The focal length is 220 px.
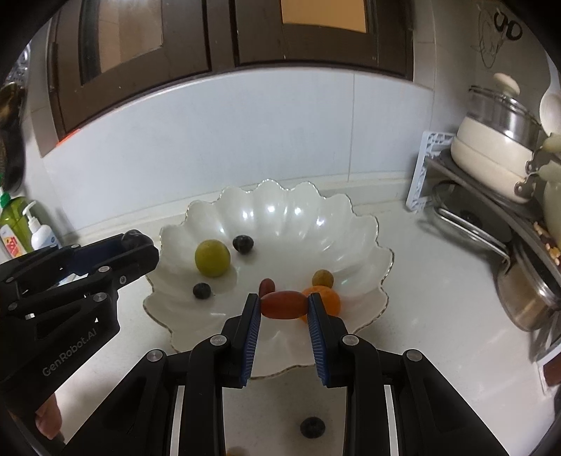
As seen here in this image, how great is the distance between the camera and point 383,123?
310 mm

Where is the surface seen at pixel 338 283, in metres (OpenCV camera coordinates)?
(0.066, 0.051, 0.250)

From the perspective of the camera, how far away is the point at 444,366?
165 millimetres

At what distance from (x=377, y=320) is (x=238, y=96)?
0.34 m

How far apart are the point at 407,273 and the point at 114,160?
49.0 cm

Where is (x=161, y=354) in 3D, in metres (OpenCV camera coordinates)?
(-0.044, 0.041, 0.061)

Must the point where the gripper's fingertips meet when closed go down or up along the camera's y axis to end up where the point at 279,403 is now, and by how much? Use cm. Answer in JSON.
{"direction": "down", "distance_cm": 12.1}

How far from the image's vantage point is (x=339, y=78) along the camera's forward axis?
25.0cm

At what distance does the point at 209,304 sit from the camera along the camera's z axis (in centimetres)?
24.6

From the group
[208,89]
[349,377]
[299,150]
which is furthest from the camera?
[299,150]

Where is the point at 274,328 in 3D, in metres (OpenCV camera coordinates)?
(-0.010, 0.095, 0.221)

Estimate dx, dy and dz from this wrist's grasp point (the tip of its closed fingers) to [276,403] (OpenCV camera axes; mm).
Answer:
(-8, 121, 37)

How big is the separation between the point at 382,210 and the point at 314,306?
0.34 meters

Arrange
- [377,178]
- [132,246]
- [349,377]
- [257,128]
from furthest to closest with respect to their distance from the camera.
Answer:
[377,178] → [257,128] → [132,246] → [349,377]

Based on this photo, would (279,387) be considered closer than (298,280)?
Yes

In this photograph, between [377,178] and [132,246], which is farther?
[377,178]

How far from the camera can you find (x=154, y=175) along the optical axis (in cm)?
29.7

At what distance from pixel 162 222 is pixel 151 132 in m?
0.16

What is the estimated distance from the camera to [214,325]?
0.22m

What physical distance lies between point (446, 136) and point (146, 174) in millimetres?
519

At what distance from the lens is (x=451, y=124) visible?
12.38 inches

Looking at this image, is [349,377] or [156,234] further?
[156,234]

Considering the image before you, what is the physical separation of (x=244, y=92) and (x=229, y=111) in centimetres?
3.6

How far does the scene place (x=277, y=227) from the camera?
1.101ft

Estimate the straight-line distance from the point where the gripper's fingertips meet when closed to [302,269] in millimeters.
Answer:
155

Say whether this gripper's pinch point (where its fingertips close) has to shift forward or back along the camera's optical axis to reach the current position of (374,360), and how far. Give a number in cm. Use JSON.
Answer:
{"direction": "back", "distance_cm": 7.0}

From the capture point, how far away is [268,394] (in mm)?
173
